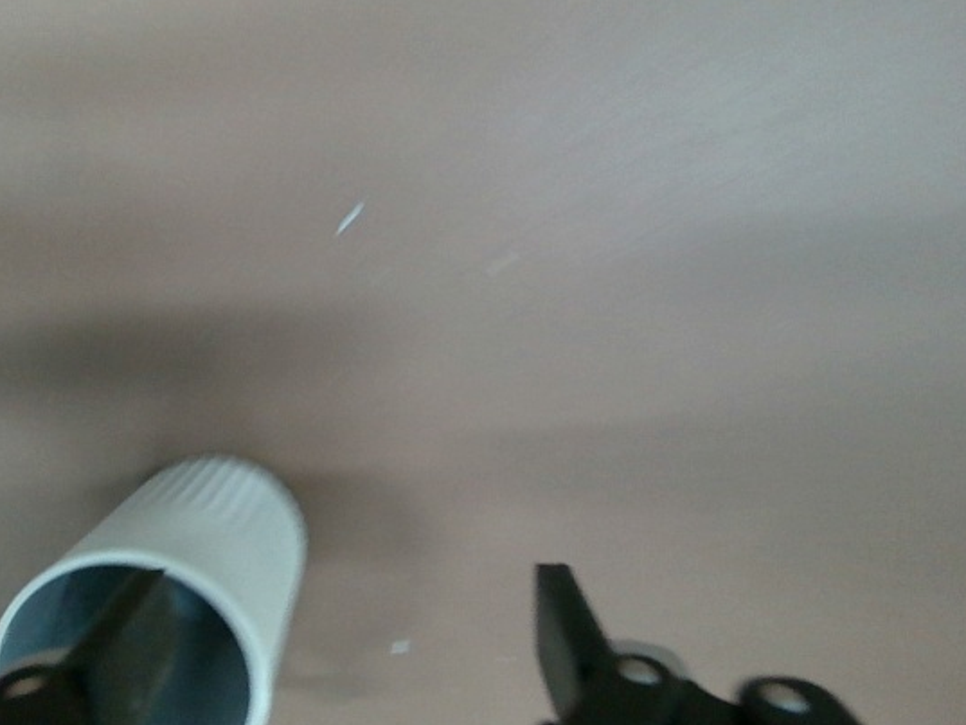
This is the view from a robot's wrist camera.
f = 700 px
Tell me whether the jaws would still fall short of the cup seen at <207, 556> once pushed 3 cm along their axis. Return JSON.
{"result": true}

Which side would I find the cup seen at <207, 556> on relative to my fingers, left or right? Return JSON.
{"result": "left"}

